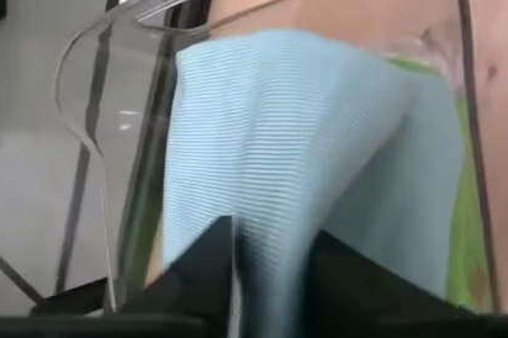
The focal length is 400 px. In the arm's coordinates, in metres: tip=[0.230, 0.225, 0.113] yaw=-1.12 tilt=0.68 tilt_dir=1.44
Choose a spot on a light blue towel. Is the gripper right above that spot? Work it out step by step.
Light blue towel: pixel (296, 152)
Spot straight below the gripper: (377, 203)
Gap right in the picture ≈ 0.016 m (measured in the arm's xy plane; from this camera angle, the point appears left of the landing spot)
Gap up in the picture ≈ 0.022 m
Picture right, in the arm's axes = (cos(yaw), sin(yaw)) = (cos(-1.12), sin(-1.12)) = (0.436, -0.900)
Picture up, in the arm's axes = (-sin(yaw), cos(yaw)) = (0.900, 0.436)
Move = gap right * picture right + gap up * picture up = 0.016 * (0.436, -0.900) + 0.022 * (0.900, 0.436) = (0.027, -0.005) m
New position = tip + move = (0.230, 0.225) + (0.027, -0.005) = (0.257, 0.220) m
Distance to move = sqrt(0.027^2 + (-0.005)^2) = 0.027 m
Lined up (within 0.02 m)? 0.027 >= 0.02, so no
